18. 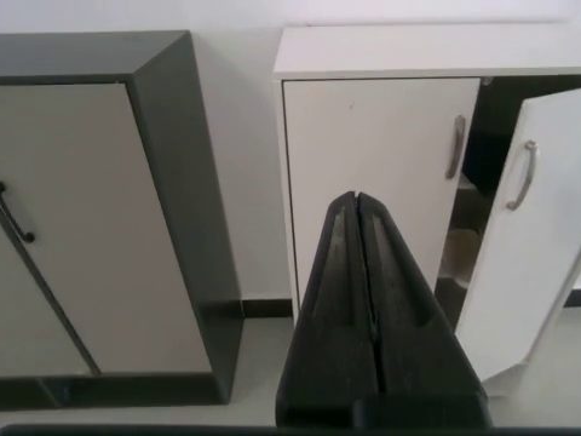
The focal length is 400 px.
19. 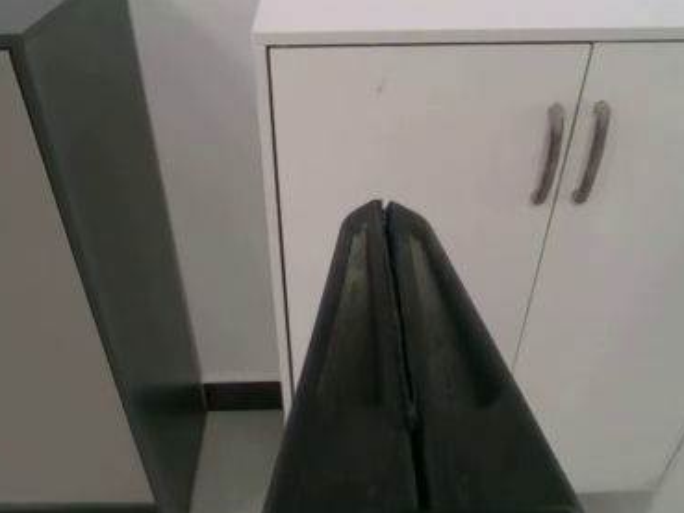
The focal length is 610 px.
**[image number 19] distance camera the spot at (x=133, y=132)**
Seen from the camera, the spot at (x=133, y=132) lies at a depth of 0.677m.

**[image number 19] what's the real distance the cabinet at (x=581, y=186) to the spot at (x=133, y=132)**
The 3D distance between the cabinet at (x=581, y=186) and the spot at (x=133, y=132) comes to 0.465m.

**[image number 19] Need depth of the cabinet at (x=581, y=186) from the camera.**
As far as I can tell, the cabinet at (x=581, y=186) is 0.524m from the camera.

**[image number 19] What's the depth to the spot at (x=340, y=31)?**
Seen from the camera, the spot at (x=340, y=31) lies at a depth of 0.439m.

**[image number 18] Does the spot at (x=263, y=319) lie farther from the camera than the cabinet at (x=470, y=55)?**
Yep

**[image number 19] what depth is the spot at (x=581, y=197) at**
As far as I can tell, the spot at (x=581, y=197) is 0.529m from the camera.

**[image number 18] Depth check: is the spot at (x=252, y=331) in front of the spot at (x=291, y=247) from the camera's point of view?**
Nope

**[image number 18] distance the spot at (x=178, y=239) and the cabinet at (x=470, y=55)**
The segment joining the spot at (x=178, y=239) and the cabinet at (x=470, y=55) has a length of 0.488m.

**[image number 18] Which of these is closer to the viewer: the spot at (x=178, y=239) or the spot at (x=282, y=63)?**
Between the spot at (x=178, y=239) and the spot at (x=282, y=63), the lens is nearest to the spot at (x=282, y=63).

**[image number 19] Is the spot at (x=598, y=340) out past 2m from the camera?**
Nope

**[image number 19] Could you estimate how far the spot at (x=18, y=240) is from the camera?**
Measured from the camera, the spot at (x=18, y=240) is 0.534m away.

